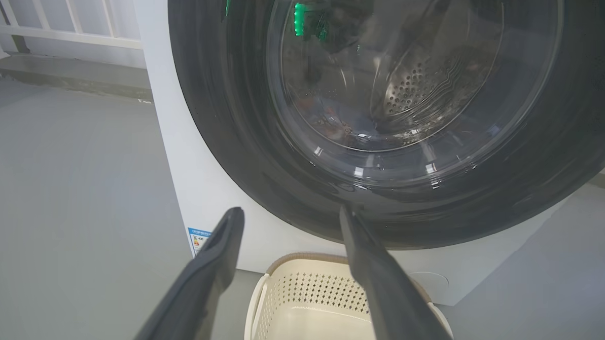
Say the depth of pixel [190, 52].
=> 25 centimetres.
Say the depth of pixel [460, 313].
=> 53 centimetres.
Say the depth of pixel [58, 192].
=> 64 centimetres.
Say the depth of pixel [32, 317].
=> 41 centimetres.
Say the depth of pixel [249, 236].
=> 45 centimetres.
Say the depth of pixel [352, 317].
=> 50 centimetres.
